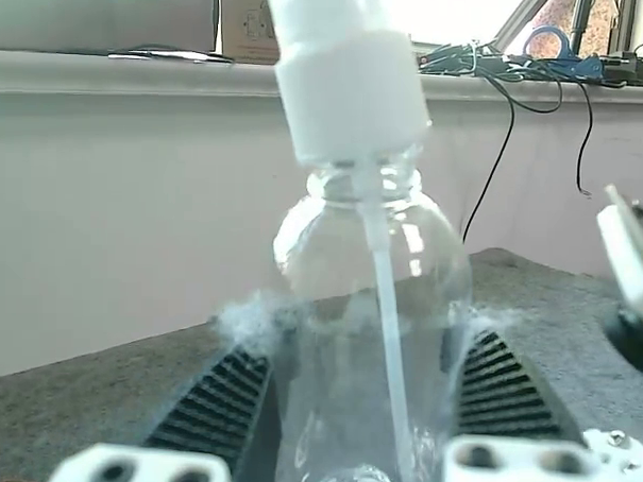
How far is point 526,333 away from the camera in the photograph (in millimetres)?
491

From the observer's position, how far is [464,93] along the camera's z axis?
60.5 centimetres

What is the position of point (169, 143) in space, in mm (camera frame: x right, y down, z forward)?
(-136, -87, 433)

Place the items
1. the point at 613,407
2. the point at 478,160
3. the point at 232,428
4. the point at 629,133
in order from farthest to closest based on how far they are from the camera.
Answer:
1. the point at 629,133
2. the point at 478,160
3. the point at 613,407
4. the point at 232,428

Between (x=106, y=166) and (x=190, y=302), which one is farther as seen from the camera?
(x=190, y=302)

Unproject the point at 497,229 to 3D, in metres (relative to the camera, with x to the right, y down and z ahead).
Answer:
(0.266, -0.017, 0.722)

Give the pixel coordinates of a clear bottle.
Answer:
(355, 277)

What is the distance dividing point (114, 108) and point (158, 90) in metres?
0.04

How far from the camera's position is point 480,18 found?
30.66 inches

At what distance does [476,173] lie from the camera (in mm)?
669

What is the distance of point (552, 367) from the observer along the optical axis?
0.43 m

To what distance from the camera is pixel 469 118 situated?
631 mm

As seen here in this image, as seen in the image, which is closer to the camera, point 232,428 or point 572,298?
point 232,428

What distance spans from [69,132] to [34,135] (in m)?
0.03

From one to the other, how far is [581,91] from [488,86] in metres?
0.21

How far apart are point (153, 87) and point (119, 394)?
9.92 inches

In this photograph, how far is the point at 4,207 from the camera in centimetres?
38.1

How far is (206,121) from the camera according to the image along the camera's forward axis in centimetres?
44.5
